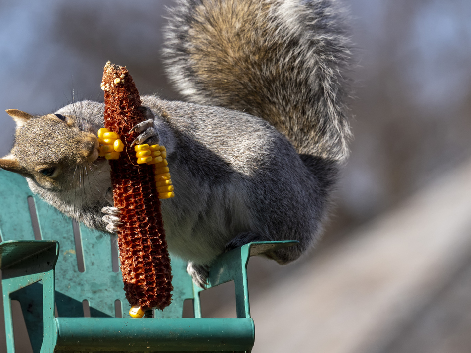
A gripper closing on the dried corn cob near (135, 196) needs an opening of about 0.033 meters.
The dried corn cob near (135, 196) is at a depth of 0.459 meters.
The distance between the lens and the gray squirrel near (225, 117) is 0.601 meters.
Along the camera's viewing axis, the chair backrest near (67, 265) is 0.575 meters out.
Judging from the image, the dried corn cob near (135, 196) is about 0.139 meters long.
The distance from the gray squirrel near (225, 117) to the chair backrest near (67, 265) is 0.159 meters.
